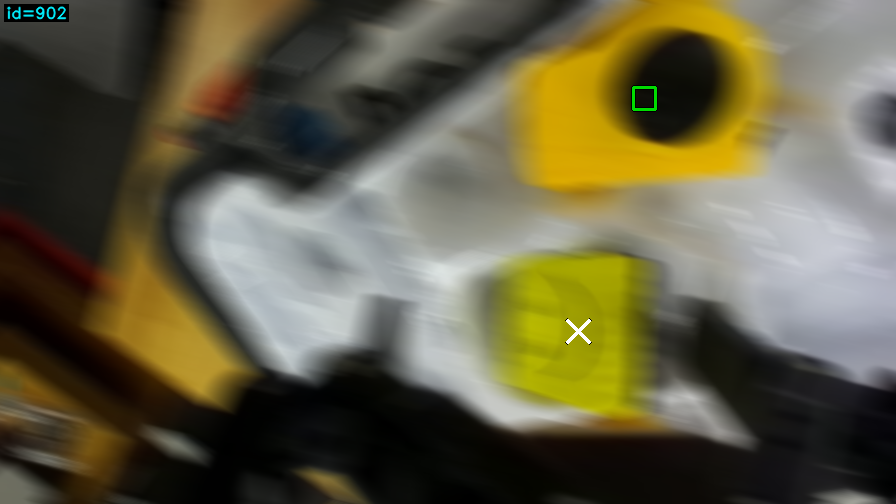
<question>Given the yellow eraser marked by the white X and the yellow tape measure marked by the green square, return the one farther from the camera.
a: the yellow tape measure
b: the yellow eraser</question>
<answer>b</answer>
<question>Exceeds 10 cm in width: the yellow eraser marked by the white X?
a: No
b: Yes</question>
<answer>a</answer>
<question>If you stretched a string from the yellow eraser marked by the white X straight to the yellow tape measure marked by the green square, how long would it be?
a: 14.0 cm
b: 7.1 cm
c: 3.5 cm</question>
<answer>b</answer>
